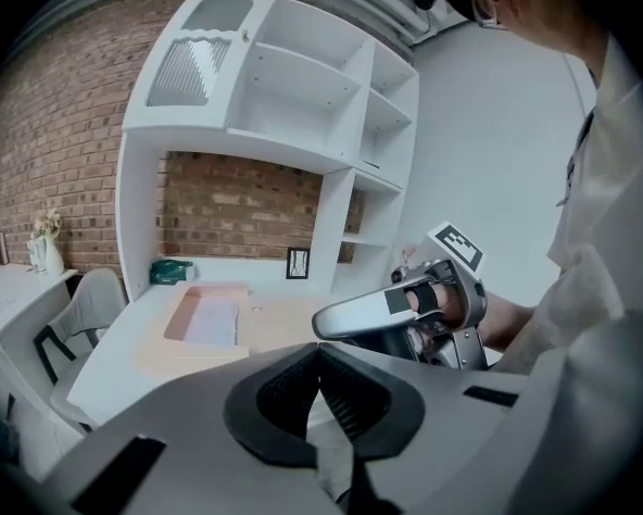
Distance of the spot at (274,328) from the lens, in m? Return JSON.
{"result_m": 0.429}
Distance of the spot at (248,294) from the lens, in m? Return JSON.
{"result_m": 0.567}
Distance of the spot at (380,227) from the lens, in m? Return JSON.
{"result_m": 0.764}
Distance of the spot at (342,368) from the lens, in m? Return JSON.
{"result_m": 0.077}
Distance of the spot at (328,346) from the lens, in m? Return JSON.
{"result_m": 0.098}
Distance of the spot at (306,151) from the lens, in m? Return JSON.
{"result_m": 0.447}
